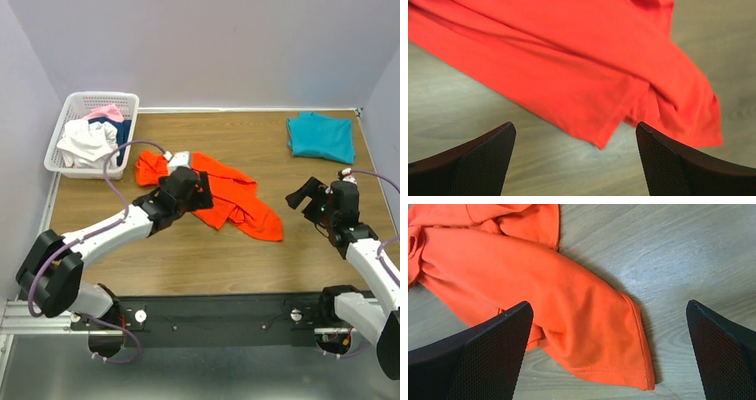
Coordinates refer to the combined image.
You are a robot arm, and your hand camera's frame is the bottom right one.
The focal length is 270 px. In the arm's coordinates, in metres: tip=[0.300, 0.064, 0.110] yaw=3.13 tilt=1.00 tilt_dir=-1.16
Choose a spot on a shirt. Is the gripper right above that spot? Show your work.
Shirt: pixel (535, 280)
Where the gripper would land: (671, 293)
Gap right in the picture ≈ -0.129 m
Gap up in the picture ≈ 0.012 m
Picture right, in the arm's axes = (cos(yaw), sin(yaw)) = (cos(3.13), sin(3.13)) = (-1.000, 0.012)
Picture up, in the arm's axes = (-sin(yaw), cos(yaw)) = (-0.012, -1.000)
Move = gap right × picture right + gap up × picture up = -0.129 × (-1.000, 0.012) + 0.012 × (-0.012, -1.000) = (0.129, -0.014) m
Goal = tip + move = (0.300, 0.064) + (0.129, -0.014) = (0.429, 0.050) m
Length of the move = √(0.129² + (-0.014)²) = 0.130 m
Lined up (within 0.02 m)? 0.130 ≥ 0.02, so no
